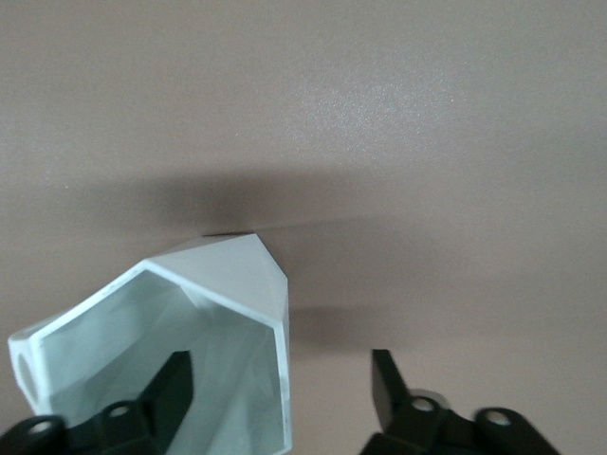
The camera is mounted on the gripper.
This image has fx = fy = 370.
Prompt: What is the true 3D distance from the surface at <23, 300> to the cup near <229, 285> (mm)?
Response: Around 164mm

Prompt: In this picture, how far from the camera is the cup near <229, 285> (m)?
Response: Around 0.134m

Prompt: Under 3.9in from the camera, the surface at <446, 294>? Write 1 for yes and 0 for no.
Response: 0

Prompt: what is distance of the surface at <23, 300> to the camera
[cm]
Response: Around 21.6cm

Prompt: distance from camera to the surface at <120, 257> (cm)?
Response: Around 20.9cm

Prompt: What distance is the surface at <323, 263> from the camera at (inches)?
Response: Around 8.2in

